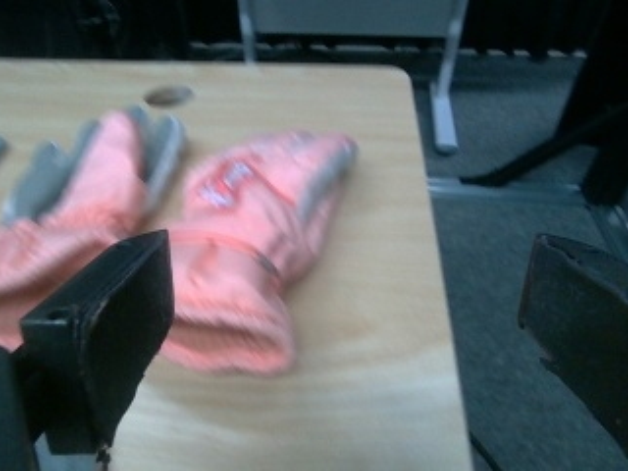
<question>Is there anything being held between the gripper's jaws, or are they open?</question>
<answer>They're open and empty</answer>
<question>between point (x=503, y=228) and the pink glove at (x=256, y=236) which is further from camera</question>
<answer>Point (x=503, y=228)</answer>
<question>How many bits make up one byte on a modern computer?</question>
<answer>Eight bits</answer>
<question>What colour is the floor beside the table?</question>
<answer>Dark grey</answer>
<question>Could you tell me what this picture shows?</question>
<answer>A pair of pink and grey gloves lies on a light wood-look tabletop, with dark gripper fingers at the edges of the view.</answer>
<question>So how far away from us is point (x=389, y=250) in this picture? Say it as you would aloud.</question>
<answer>Twenty-eight centimetres</answer>
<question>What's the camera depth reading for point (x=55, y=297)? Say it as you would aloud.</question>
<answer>Six centimetres</answer>
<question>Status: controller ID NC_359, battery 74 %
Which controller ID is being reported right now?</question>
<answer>NC_359</answer>
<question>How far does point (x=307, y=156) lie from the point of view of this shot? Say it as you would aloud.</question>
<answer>Twenty-seven centimetres</answer>
